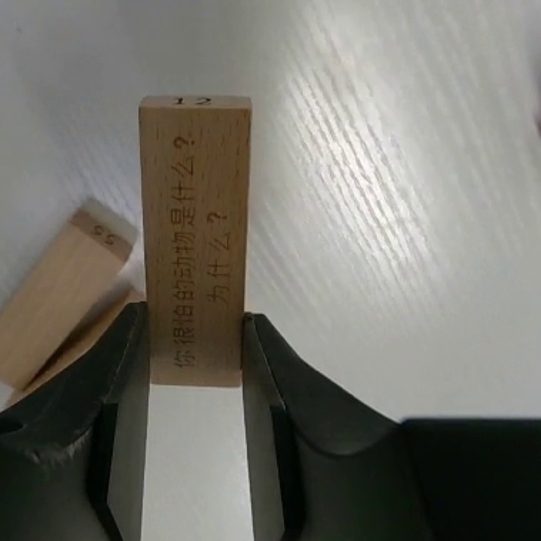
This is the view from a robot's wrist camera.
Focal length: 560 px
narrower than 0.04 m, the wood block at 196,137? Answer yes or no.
Yes.
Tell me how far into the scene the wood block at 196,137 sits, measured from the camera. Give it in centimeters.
It's roughly 12 cm from the lens.
